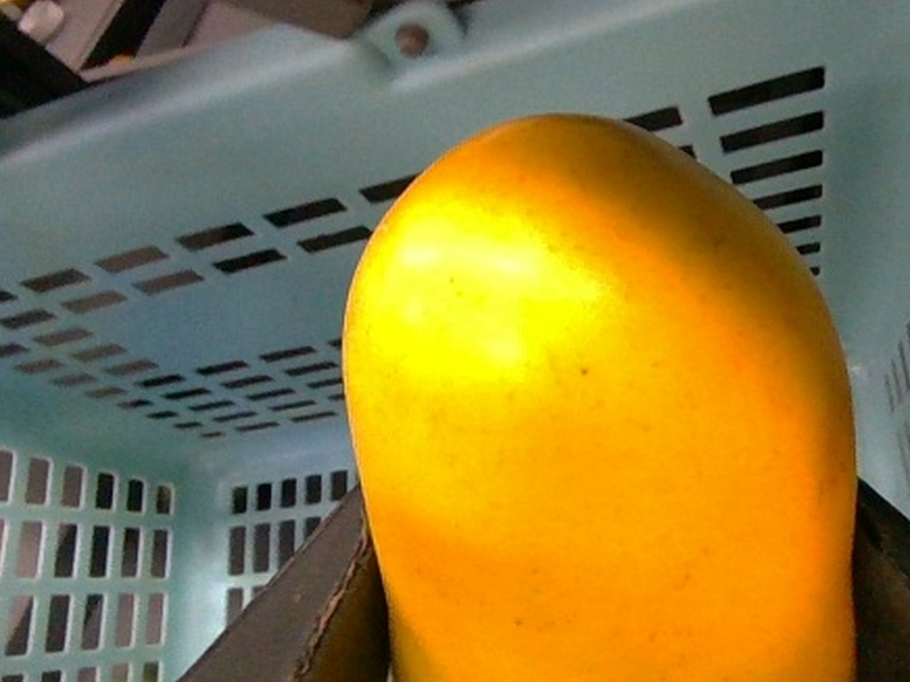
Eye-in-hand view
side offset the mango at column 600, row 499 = 0.3 centimetres to the left
